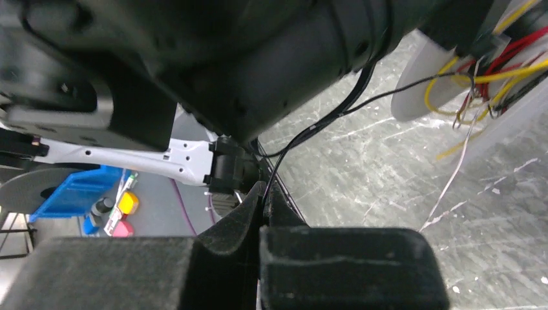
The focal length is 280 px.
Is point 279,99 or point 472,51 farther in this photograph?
point 472,51

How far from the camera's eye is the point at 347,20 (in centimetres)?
8.5

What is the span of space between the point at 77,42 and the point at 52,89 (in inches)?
1.28

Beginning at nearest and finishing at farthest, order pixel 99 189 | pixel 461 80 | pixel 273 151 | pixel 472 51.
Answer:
pixel 472 51, pixel 461 80, pixel 273 151, pixel 99 189

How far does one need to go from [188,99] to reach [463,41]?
0.12 metres

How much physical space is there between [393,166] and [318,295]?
448 millimetres

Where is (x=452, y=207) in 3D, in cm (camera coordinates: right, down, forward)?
(24.5, 7.6, 39.2)

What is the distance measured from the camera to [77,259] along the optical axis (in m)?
0.03

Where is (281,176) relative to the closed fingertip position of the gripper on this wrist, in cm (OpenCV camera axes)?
(1.0, 2.4, 37.8)

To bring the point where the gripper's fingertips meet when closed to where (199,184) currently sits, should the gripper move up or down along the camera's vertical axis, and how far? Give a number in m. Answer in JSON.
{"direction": "down", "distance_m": 0.025}

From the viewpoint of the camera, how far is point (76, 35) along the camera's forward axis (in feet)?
0.22

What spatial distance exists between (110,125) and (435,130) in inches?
17.55

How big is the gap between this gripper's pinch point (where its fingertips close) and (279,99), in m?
0.07

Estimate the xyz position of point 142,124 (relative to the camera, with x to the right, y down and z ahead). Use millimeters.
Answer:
(-51, -11, 103)

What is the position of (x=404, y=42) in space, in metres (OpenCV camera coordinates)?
(0.216, -0.191, 0.478)

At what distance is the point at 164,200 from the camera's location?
0.65 m

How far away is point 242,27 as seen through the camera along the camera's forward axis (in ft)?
0.20

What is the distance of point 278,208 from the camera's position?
10.4cm

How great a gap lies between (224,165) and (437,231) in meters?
0.32

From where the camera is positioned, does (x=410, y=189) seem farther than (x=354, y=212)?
No

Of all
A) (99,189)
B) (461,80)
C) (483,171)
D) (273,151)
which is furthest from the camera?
(99,189)

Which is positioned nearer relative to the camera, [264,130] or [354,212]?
[264,130]

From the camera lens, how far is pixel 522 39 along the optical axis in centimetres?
18.2

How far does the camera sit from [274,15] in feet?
0.22

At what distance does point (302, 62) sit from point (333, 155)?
1.356 feet

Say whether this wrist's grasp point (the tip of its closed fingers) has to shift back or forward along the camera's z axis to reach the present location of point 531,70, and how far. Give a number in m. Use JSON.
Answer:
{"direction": "forward", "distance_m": 0.027}

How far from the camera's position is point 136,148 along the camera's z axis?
0.366ft
